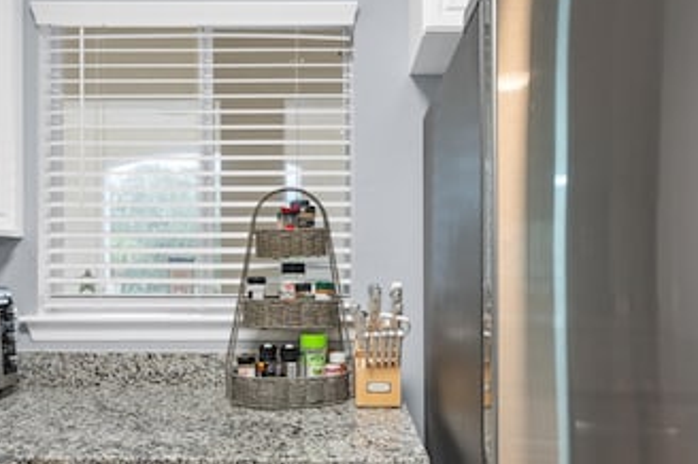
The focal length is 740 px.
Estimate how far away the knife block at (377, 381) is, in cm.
182.0
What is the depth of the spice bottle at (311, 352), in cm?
189.1
